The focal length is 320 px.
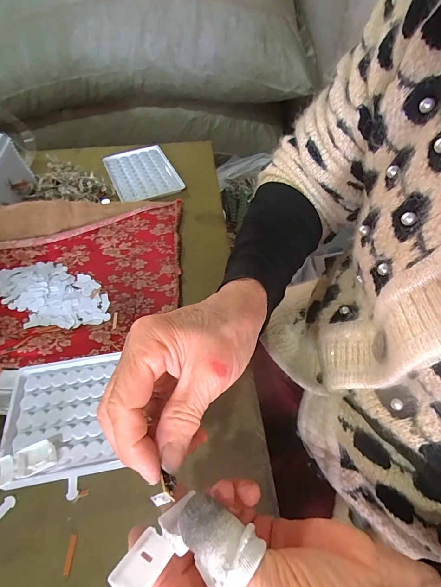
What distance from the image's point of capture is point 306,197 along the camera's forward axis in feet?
1.063

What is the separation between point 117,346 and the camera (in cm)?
31.0

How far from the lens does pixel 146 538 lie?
0.528 ft

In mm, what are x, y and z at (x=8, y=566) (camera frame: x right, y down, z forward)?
(-146, 188, 219)

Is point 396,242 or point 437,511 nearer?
point 396,242

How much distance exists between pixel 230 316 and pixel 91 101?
1157 mm

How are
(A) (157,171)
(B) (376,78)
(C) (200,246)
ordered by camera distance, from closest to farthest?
(B) (376,78) < (C) (200,246) < (A) (157,171)

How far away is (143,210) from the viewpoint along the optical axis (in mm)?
414

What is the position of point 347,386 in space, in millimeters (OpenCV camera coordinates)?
(90, 65, 225)

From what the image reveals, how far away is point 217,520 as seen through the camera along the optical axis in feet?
0.517

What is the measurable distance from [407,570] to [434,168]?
0.213 m

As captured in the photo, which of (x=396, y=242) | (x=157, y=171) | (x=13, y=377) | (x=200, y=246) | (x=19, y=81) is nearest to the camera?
(x=396, y=242)

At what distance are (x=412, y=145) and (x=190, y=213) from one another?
291mm

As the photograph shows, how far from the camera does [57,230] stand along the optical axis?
0.380 meters

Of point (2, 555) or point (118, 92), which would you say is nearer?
point (2, 555)

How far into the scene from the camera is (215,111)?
4.074 ft

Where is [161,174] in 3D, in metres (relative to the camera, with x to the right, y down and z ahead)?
(-0.090, -0.180, 0.482)

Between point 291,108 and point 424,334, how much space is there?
1.269 meters

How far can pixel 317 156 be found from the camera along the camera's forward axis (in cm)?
28.6

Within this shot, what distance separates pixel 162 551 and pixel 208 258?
0.961ft

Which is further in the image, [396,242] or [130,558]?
[396,242]

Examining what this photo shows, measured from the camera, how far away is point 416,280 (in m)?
0.176

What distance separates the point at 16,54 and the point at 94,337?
33.93 inches
